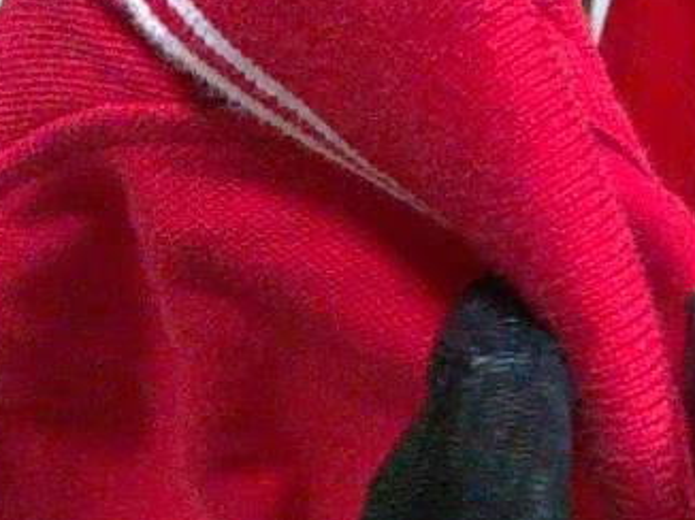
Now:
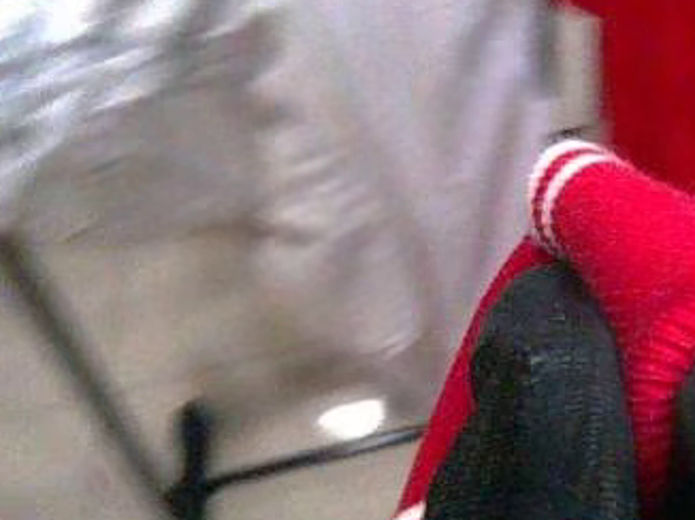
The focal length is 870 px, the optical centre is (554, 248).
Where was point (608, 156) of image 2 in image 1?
moved
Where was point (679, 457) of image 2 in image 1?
on the gripper
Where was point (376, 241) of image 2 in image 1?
hidden
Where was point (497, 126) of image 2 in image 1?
hidden
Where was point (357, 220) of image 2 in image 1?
hidden
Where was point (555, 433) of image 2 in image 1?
on the gripper
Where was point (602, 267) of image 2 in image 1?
on the gripper
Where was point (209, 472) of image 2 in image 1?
out of view
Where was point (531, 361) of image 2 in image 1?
on the gripper
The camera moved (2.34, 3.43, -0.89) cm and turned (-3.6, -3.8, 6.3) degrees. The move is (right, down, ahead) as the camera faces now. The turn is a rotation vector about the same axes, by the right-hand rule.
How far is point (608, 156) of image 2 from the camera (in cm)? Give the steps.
In image 1: it moved, so can't triangulate
Depth by eye ≈ 9.5 cm
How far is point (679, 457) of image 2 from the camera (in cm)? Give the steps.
In image 1: it moves with the camera, so can't triangulate
Depth by eye ≈ 6.5 cm
